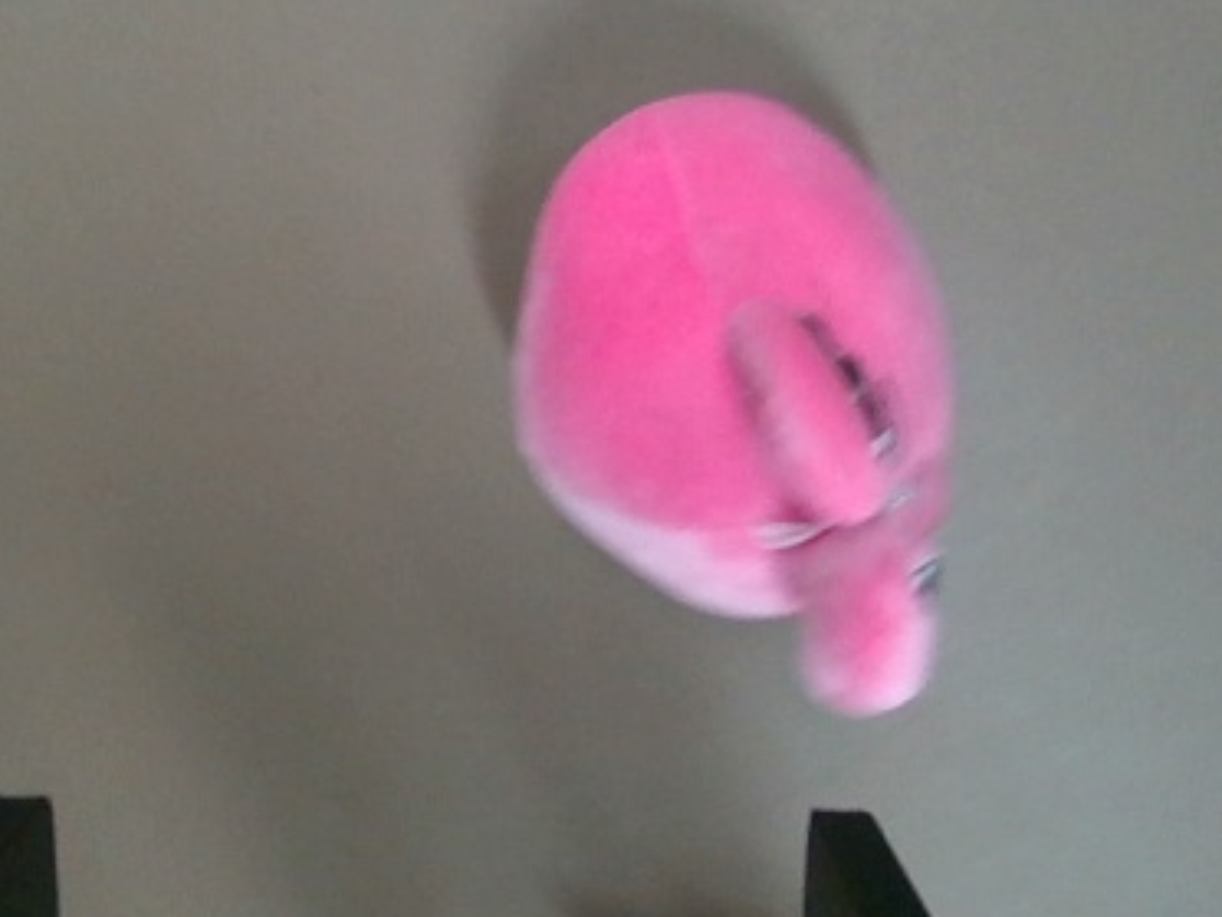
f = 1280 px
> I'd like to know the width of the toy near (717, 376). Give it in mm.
139 mm.
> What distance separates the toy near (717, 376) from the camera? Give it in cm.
37.4 cm.
